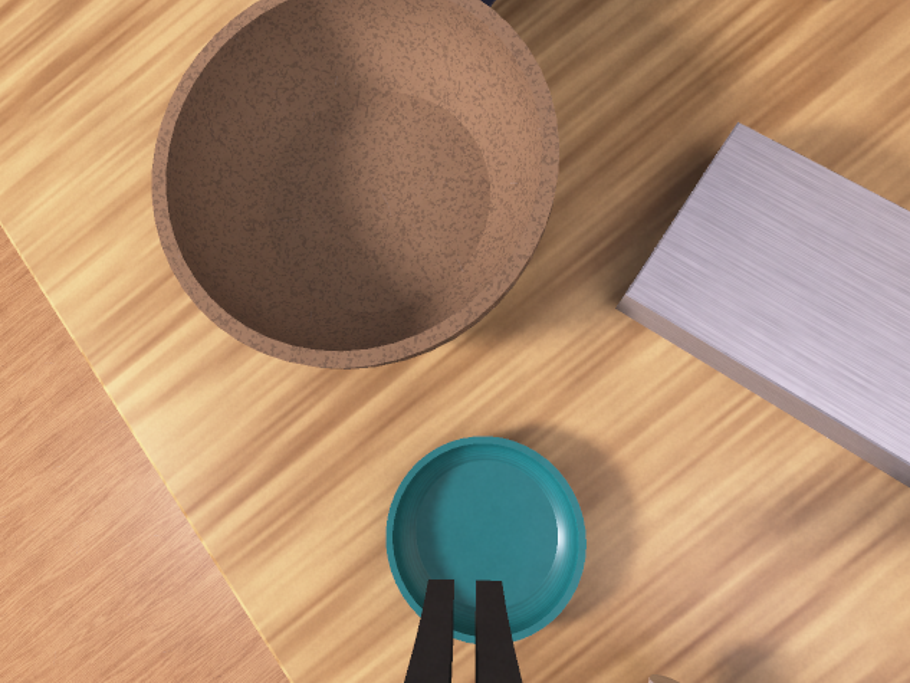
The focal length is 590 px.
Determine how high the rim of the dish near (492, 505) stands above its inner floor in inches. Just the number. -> 0.3
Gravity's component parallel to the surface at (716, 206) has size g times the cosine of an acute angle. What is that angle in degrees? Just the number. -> 90
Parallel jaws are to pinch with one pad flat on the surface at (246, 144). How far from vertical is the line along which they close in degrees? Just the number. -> 47
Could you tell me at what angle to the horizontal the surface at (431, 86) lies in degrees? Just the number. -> 39
